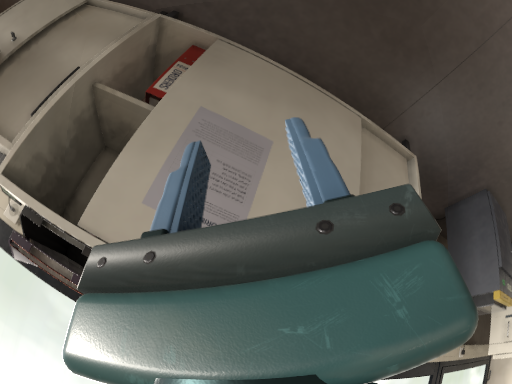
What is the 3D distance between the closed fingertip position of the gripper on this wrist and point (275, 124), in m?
0.549

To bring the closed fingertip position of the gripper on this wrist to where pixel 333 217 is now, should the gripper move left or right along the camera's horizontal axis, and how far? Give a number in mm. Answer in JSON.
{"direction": "right", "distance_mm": 27}

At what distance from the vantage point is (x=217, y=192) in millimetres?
525

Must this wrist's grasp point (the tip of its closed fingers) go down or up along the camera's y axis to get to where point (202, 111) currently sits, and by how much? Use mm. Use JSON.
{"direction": "up", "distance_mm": 177}

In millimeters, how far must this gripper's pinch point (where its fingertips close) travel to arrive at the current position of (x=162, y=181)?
387

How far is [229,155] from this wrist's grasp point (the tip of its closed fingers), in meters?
0.431

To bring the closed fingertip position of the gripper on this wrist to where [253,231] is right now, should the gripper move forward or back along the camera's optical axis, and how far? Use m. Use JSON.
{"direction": "back", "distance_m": 0.085}

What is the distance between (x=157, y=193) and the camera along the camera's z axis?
473mm

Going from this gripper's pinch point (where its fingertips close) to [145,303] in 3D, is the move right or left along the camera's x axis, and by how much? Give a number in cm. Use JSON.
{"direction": "left", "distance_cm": 2.2}

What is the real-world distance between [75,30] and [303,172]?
3.487 feet

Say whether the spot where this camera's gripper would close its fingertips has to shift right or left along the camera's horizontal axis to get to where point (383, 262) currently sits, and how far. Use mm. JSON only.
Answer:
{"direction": "right", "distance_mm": 35}

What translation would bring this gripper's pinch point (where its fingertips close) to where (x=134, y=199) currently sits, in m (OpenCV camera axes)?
(-0.238, 0.046, 0.301)

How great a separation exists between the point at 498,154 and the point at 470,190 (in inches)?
13.30

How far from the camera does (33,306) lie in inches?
23.00

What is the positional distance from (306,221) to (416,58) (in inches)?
38.99

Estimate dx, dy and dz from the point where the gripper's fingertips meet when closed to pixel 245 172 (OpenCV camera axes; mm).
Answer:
(-18, -15, 421)

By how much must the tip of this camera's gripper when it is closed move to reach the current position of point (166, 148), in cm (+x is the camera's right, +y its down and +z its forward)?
(-19.5, -6.7, 37.0)

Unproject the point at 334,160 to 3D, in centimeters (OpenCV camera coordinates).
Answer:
(23.5, -9.4, 70.4)

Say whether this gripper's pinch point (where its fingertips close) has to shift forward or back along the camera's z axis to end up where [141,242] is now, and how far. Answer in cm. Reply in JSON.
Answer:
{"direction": "back", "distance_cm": 7.8}

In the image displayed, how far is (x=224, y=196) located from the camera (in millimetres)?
527
